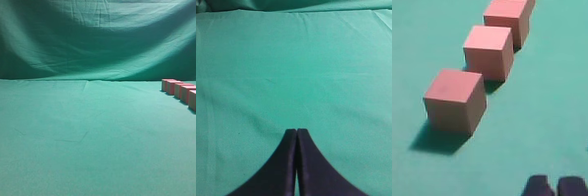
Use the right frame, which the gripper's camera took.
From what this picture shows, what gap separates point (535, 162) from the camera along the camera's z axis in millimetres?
297

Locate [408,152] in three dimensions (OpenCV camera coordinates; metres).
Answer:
(-0.051, 0.034, 0.320)

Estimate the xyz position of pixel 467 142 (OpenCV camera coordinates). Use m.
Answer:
(-0.014, 0.028, 0.319)

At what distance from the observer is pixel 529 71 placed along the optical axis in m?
0.37

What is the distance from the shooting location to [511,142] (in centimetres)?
31.3

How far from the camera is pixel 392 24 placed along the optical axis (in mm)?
450

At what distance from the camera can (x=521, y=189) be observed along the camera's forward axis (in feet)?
0.93

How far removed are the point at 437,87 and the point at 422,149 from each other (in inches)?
1.59

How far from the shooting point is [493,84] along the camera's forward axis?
0.36 m

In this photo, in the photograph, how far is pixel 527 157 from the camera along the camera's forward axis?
0.987 ft

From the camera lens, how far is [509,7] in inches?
15.66

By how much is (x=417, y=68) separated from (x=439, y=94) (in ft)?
0.27

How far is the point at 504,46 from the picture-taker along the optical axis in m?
0.35

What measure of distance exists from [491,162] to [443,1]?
220 millimetres

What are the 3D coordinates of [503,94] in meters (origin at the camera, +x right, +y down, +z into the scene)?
(0.010, -0.002, 0.352)
